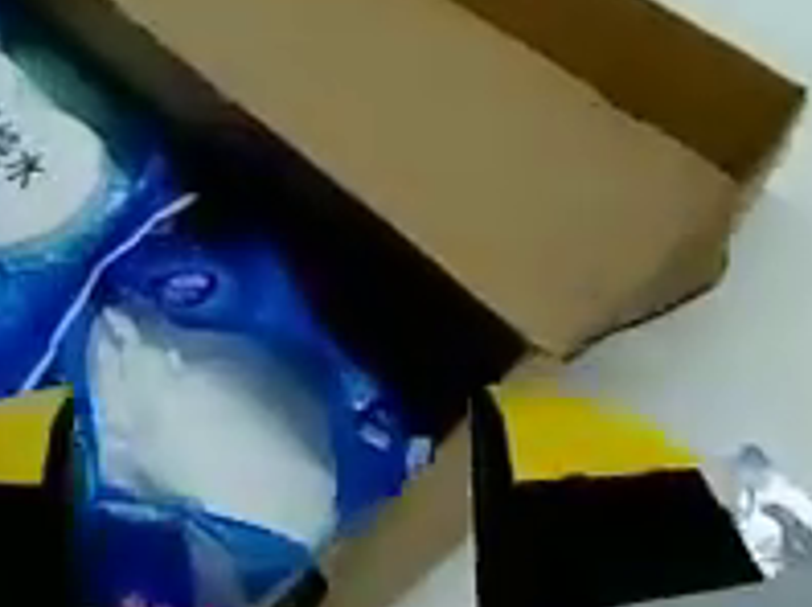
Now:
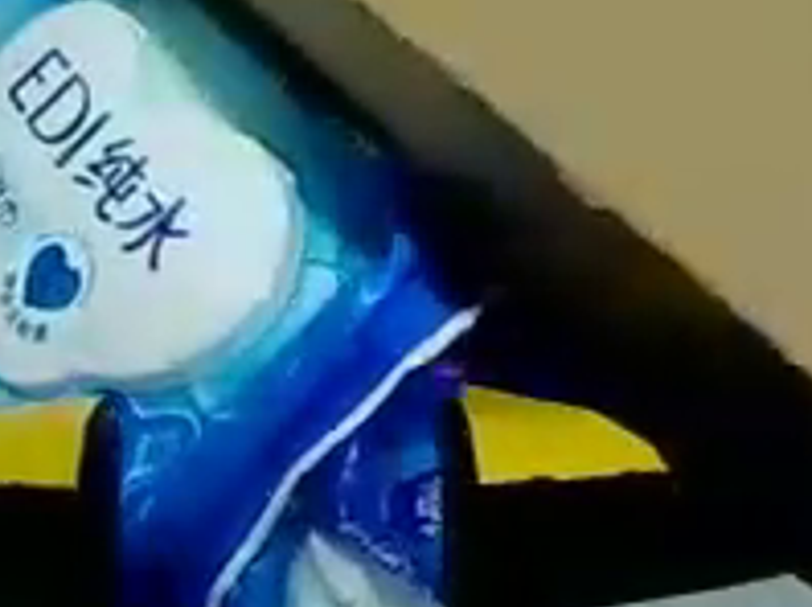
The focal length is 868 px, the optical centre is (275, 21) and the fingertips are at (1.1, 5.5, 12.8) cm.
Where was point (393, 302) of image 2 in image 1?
[154, 196]
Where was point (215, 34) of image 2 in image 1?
[67, 69]
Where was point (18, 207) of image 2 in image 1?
out of view
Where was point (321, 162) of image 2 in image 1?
[122, 132]
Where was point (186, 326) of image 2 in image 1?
[42, 218]
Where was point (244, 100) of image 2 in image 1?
[81, 103]
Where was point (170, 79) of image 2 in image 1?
[36, 93]
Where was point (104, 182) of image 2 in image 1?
out of view
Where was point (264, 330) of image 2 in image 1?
[86, 217]
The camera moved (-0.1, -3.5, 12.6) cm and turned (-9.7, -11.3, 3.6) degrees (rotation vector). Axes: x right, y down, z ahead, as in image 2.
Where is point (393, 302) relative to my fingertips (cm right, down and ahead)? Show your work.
Same point in image 1: (154, 196)
Lens distortion: small
Without the rotation = (154, 196) rotated by (9.7, 11.3, -3.6) degrees = (333, 47)
Parallax in y = 47 − 302 = -255 px
Pixels from centre = 47 − 21 = 26 px
Depth = (focal length × move down − pixels from centre × move ahead) ÷ parallax = (868 × (-3.5) − 26 × 12.6) ÷ (-255) = (-3038 − 327.6) ÷ (-255) = -3365.6 ÷ (-255) = 13.2 cm
Right of the camera ≈ 1.9 cm
Down from the camera ≈ 4.5 cm
Offset = (right, down, depth) − fingertips = (1.9, 4.5, 13.2) − (1.1, 5.5, 12.8) = (0.8, -1.0, 0.4) cm
If I closed now, would that point be between the fingertips? maybe
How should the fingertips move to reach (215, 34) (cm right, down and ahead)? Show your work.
Same point in image 1: (67, 69)
Lens distortion: small
Without the rotation = (67, 69) rotated by (9.7, 11.3, -3.6) degrees = (241, -71)
Parallax in y = -71 − 34 = -105 px
Pixels from centre = -71 − 21 = -92 px
Depth = (focal length × move down − pixels from centre × move ahead) ÷ parallax = (868 × (-3.5) − (-92) × 12.6) ÷ (-105) = (-3038 − (-1159.2)) ÷ (-105) = -1878.8 ÷ (-105) = 17.9 cm
Right of the camera = (x − centre x) × depth ÷ focal length = (215 − 275) × 17.9 ÷ 868 = -1.2 cm
Down from the camera = (y − centre y) × depth ÷ focal length = (34 − 21) × 17.9 ÷ 868 = 0.3 cm
Offset = (right, down, depth) − fingertips = (-1.2, 0.3, 17.9) − (1.1, 5.5, 12.8) = (-2.3, -5.2, 5.1) cm
If I closed now, would that point be between the fingertips? no
